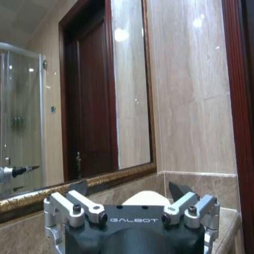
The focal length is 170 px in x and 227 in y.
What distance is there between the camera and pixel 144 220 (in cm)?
12.6

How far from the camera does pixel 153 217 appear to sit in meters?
0.129

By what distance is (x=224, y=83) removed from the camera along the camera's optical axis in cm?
83.4

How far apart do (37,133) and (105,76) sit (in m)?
1.111

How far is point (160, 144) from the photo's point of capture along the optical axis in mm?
1023

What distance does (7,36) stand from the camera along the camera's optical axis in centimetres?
201.2

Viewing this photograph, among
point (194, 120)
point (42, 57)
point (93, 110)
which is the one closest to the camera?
point (194, 120)

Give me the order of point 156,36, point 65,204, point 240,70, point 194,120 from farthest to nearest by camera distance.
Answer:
point 156,36
point 194,120
point 240,70
point 65,204

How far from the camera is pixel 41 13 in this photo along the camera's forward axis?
188.2 cm

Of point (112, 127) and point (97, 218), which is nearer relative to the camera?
point (97, 218)

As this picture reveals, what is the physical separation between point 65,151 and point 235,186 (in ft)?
4.494

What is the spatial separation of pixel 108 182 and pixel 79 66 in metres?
1.263

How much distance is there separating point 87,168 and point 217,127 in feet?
3.666

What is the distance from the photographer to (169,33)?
103.3cm

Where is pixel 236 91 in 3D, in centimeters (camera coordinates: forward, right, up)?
(77.4, 47.9, 11.7)

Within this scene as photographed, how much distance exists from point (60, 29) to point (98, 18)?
0.461m

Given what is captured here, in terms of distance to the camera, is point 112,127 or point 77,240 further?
point 112,127

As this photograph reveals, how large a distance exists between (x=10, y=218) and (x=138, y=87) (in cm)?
89.5

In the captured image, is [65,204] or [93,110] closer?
[65,204]

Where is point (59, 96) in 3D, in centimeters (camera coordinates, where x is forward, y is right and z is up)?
(174.1, -69.7, 23.3)

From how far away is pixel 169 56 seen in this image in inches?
40.32

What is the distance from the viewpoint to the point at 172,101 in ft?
3.268

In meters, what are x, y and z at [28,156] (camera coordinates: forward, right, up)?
(2.170, -1.278, -0.281)
